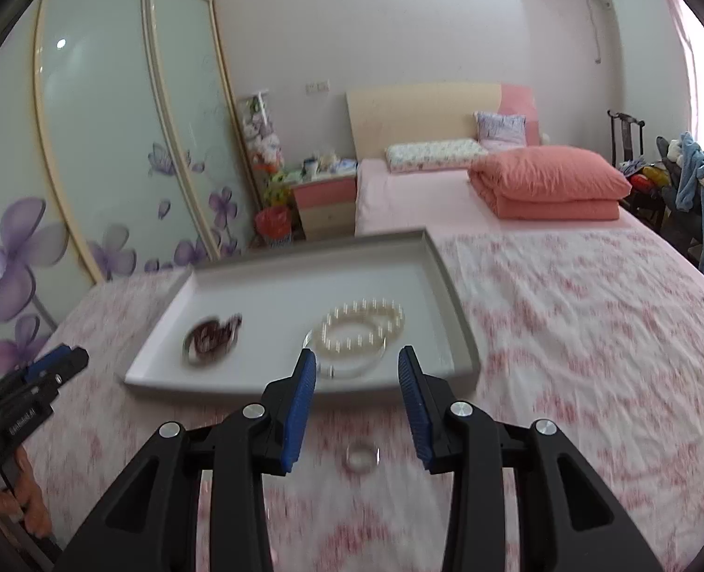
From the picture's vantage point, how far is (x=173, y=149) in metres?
1.213

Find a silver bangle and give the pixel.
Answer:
(362, 328)

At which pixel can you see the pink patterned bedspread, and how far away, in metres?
(591, 330), 0.192 metres

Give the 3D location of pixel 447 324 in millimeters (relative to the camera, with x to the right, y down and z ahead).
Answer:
(82, 33, 237)

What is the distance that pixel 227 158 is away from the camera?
5.833 ft

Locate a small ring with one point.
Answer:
(362, 457)

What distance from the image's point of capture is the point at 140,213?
3.390 feet

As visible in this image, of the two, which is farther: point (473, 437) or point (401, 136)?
point (401, 136)

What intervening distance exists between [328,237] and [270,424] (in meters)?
2.040

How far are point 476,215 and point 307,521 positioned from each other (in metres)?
1.164

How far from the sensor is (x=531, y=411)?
157 mm

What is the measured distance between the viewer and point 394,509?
0.422ft

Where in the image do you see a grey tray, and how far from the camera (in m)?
(456, 301), 0.223 m

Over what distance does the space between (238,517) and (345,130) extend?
88.22 inches

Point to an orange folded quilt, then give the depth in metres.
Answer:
(550, 180), 0.851 metres

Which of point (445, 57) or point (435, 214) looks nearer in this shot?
point (435, 214)

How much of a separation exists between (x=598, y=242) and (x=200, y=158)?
1877 mm

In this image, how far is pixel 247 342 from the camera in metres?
0.266

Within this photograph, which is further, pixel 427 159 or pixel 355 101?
pixel 355 101

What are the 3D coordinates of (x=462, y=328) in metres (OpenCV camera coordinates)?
(0.084, 0.032, 0.207)

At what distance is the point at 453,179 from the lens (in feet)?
4.706

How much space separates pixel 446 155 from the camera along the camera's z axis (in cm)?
156.0
